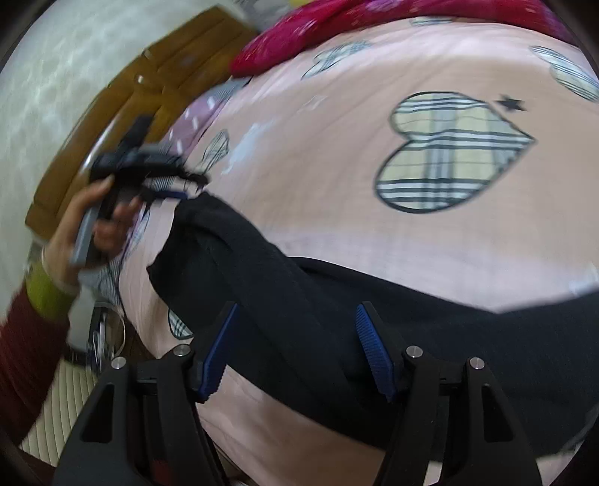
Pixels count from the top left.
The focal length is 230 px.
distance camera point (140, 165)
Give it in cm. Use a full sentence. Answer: From the viewpoint of this photo, point (140, 165) is 19.9cm away.
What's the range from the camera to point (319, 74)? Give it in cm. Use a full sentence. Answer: Seen from the camera, point (319, 74) lies at a depth of 43.7cm.
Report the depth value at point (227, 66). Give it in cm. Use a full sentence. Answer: Measured from the camera, point (227, 66) is 104.4cm away.
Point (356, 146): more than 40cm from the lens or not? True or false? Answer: False
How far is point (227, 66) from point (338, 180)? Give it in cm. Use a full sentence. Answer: The direct distance between point (227, 66) and point (338, 180) works out to 137.5cm.
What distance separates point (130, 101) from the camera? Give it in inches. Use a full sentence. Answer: Measured from the camera, point (130, 101) is 28.2in away.
